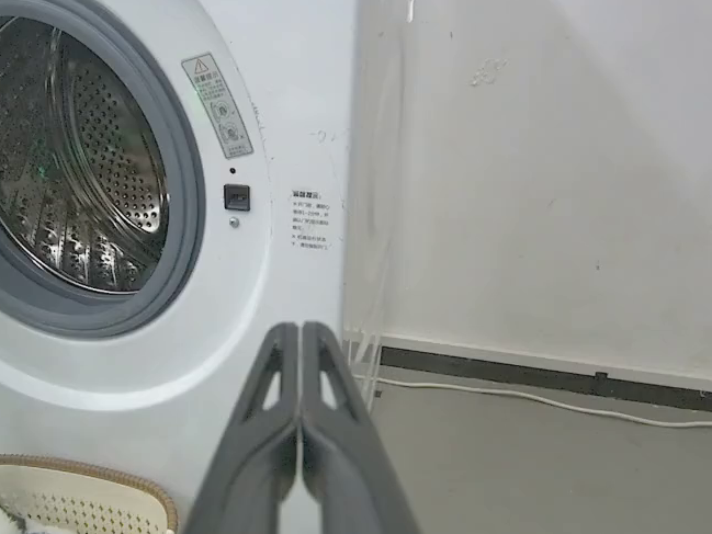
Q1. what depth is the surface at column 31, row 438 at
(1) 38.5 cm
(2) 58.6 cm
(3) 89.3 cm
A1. 2

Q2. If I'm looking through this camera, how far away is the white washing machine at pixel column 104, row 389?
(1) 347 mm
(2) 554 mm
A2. 2

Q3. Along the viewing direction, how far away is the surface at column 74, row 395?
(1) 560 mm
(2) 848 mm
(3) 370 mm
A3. 1

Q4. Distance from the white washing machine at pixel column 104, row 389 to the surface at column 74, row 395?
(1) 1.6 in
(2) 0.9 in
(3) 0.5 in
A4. 1

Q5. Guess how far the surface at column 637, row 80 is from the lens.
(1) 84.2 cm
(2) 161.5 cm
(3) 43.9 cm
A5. 1

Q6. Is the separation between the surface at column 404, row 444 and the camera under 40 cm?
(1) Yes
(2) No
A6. 2

